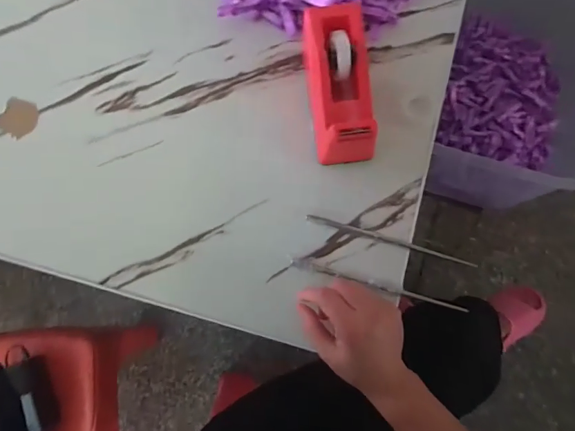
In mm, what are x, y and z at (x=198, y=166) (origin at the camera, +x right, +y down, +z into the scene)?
(-108, -59, 498)

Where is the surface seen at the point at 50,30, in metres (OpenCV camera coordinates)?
(-0.281, -0.219, 0.486)

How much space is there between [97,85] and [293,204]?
261 mm

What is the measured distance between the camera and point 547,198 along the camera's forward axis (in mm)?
1224

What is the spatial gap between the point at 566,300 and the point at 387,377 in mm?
1062

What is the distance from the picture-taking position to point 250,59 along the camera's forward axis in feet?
1.566

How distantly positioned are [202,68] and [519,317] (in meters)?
0.874

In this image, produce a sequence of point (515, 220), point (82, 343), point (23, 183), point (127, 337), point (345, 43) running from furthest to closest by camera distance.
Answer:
point (515, 220) → point (127, 337) → point (82, 343) → point (23, 183) → point (345, 43)

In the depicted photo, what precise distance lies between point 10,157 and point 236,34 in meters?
0.291

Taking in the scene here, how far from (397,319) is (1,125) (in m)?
0.473

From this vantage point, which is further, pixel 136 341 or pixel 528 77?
pixel 136 341

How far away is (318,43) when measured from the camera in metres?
0.410

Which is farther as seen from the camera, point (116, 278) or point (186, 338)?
point (186, 338)

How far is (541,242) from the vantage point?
1.192 m

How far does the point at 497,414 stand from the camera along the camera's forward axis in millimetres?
1060

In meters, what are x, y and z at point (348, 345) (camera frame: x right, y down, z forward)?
(0.054, 0.115, 0.362)

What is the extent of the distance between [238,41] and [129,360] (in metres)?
0.923

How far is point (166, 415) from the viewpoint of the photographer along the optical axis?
3.468ft

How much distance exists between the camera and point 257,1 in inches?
18.87

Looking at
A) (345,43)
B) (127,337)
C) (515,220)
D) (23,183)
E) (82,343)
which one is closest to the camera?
(345,43)

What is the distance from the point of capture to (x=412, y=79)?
1.546ft

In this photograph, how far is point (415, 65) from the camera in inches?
18.90

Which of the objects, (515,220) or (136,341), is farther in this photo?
(515,220)
